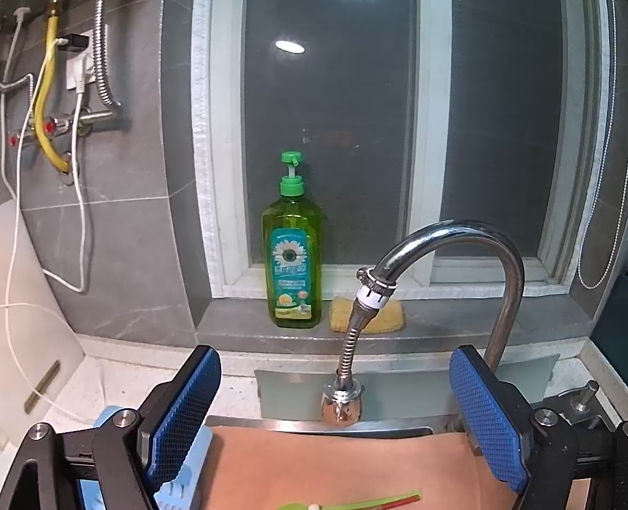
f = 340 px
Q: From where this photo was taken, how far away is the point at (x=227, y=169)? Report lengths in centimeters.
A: Depth: 54.6 cm.
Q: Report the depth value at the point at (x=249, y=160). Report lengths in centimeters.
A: Somewhere near 54.4 cm.
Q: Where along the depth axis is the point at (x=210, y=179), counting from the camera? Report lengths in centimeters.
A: Around 54.5 cm.
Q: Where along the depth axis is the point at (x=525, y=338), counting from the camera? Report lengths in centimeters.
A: That's 51.8 cm.
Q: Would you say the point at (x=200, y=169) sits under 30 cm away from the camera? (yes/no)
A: no
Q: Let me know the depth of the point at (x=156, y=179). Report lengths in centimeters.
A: The point at (x=156, y=179) sits about 43.1 cm away.
